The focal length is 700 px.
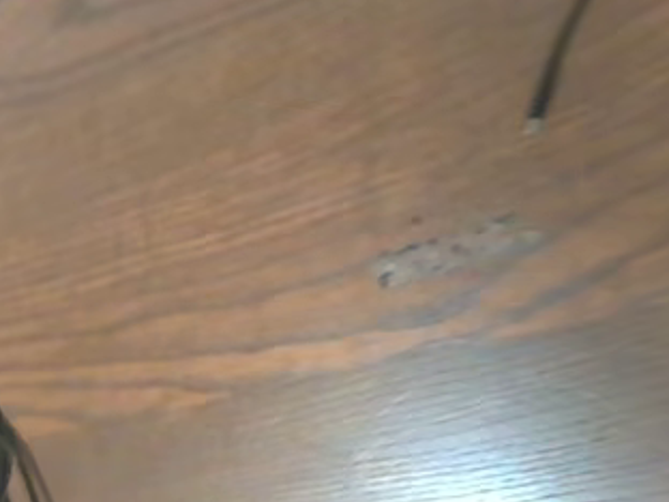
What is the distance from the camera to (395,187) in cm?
34.5

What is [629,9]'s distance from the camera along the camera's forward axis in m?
0.30

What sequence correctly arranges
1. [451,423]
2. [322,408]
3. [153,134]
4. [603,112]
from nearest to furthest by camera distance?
1. [603,112]
2. [451,423]
3. [322,408]
4. [153,134]

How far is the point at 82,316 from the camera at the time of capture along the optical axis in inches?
16.59

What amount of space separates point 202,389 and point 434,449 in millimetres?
132

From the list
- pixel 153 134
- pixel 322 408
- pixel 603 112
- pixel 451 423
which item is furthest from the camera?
pixel 153 134

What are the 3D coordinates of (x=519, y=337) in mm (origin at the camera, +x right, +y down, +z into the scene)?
(86, 40, 326)

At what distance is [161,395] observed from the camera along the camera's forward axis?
1.320ft

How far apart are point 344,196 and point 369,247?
0.097 ft

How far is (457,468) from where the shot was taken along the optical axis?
34.0cm

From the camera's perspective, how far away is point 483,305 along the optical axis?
1.089 ft

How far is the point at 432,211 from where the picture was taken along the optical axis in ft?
1.11

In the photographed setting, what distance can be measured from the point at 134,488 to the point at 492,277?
24.2 cm

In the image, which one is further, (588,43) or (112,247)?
(112,247)

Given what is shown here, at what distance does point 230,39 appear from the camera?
376 mm

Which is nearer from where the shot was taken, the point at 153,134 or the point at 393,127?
the point at 393,127

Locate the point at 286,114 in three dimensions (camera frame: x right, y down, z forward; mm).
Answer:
(-25, -72, 366)

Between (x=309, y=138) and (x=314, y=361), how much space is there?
0.380 feet

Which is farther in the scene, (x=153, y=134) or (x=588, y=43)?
(x=153, y=134)

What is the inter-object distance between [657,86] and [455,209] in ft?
0.34

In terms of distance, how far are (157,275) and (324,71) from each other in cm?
15.0

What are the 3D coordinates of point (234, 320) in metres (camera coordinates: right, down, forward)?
(-0.054, 0.037, 0.382)

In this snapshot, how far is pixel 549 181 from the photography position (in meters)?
0.32
